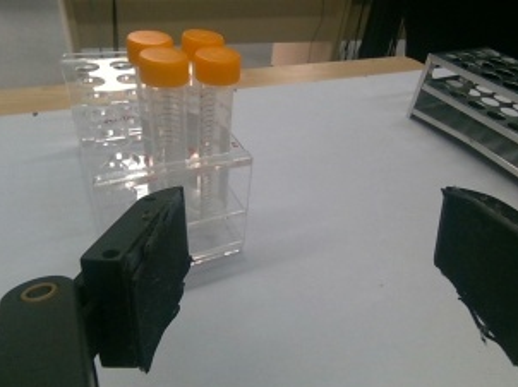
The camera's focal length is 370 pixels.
What's the minimum gripper opening that fits around the orange cap near (162, 62)? Roughly is fine. Reply in plain English.
Around 20 mm across.
I'm trying to tell which is farther from the camera, the orange cap near (162, 62) or the metal rack near (505, 86). Reply in plain English.
The metal rack is further away.
